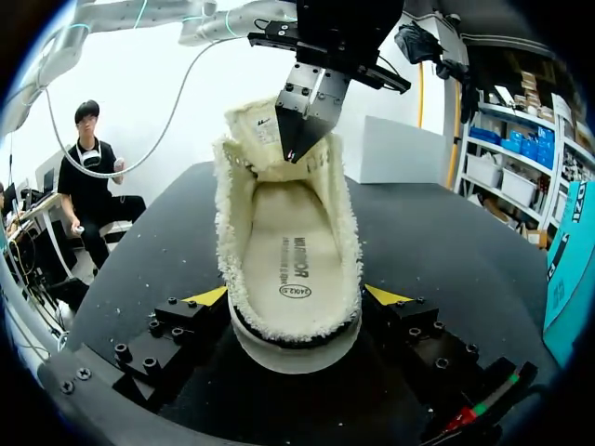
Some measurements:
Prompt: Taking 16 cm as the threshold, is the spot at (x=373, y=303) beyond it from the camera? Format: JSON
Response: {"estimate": false}

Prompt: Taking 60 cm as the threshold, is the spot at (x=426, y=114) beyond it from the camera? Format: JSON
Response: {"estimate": true}

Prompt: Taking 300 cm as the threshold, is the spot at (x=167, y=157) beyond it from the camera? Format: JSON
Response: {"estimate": false}

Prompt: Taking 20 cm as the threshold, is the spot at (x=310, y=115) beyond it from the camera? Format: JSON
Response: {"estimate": false}

